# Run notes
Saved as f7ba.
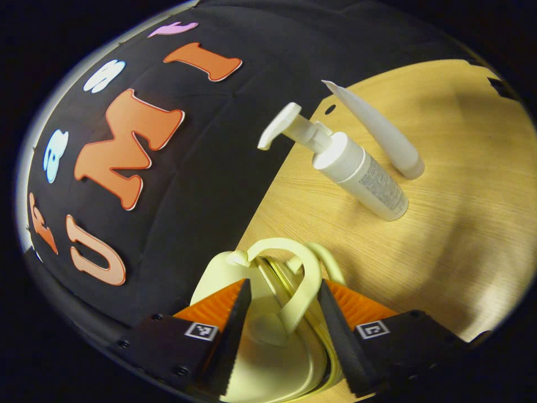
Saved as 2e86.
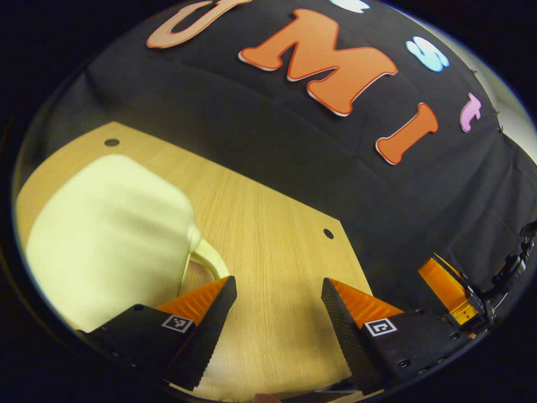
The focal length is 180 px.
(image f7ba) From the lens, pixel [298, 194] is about 46 centimeters away.
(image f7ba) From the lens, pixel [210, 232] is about 58 centimeters away.
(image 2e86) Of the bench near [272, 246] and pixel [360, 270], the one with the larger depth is pixel [360, 270].
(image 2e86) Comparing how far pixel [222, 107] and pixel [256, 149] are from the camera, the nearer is pixel [222, 107].
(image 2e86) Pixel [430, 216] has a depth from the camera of 50 centimeters.
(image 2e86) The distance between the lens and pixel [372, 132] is 45 centimeters.
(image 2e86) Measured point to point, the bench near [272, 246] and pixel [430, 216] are 66 centimeters apart.
